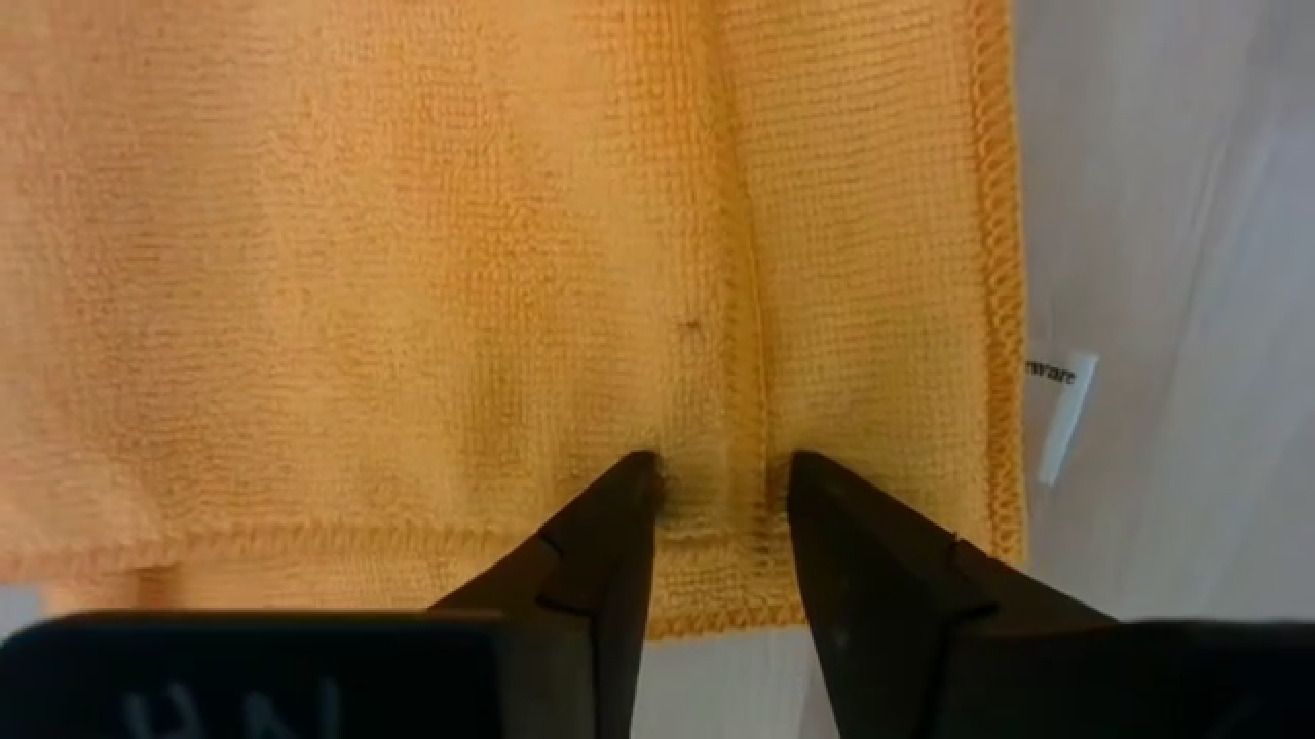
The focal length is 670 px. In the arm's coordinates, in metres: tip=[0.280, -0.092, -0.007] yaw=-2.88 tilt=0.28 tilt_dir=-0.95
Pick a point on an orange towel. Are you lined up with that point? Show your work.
Orange towel: pixel (711, 483)
Where the gripper would land: (724, 491)
Gap right in the picture ≈ -0.001 m
Gap up in the picture ≈ 0.002 m
Picture right, in the arm's axes = (cos(yaw), sin(yaw)) = (cos(-2.88), sin(-2.88)) = (-0.966, -0.259)
Picture up, in the arm's axes = (-sin(yaw), cos(yaw)) = (0.259, -0.966)
Move = gap right × picture right + gap up × picture up = -0.001 × (-0.966, -0.259) + 0.002 × (0.259, -0.966) = (0.001, -0.002) m
Goal = tip + move = (0.280, -0.092) + (0.001, -0.002) = (0.281, -0.094) m
Distance to move = √(0.001² + (-0.002)²) = 0.002 m
Lined up (within 0.02 m)? 0.002 < 0.02, so yes
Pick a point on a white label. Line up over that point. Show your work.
White label: pixel (1055, 407)
Where the gripper would land: (724, 491)
Gap right in the picture ≈ 0.052 m
Gap up in the picture ≈ 0.015 m
Picture right, in the arm's axes = (cos(yaw), sin(yaw)) = (cos(-2.88), sin(-2.88)) = (-0.966, -0.259)
Picture up, in the arm's axes = (-sin(yaw), cos(yaw)) = (0.259, -0.966)
Move = gap right × picture right + gap up × picture up = 0.052 × (-0.966, -0.259) + 0.015 × (0.259, -0.966) = (-0.046, -0.028) m
Goal = tip + move = (0.280, -0.092) + (-0.046, -0.028) = (0.234, -0.120) m
Distance to move = √((-0.046)² + (-0.028)²) = 0.054 m
Already lined up (within 0.02 m)? 0.054 ≥ 0.02, so no
